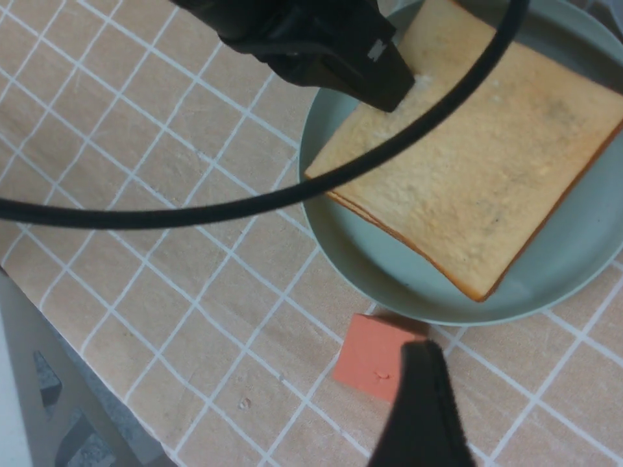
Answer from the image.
Could you check which is nearer to the camera, the point at (201,383) or the plate at (610,240)?

the plate at (610,240)

Could you check which is nearer to the camera, the point at (285,224) or the point at (468,266)?

the point at (468,266)

Could you check which is nearer to the camera, the point at (500,409) or the point at (401,395)?

the point at (401,395)

How far does the camera sit from the point at (276,143)?

14.8 in

How far does the camera sit from the point at (136,131)?

16.4 in

I'm wondering how far the point at (468,266) is from the plate at (610,240).

3.1 in

Q: distance between the point at (136,131) and the point at (276,143)?

4.3 in

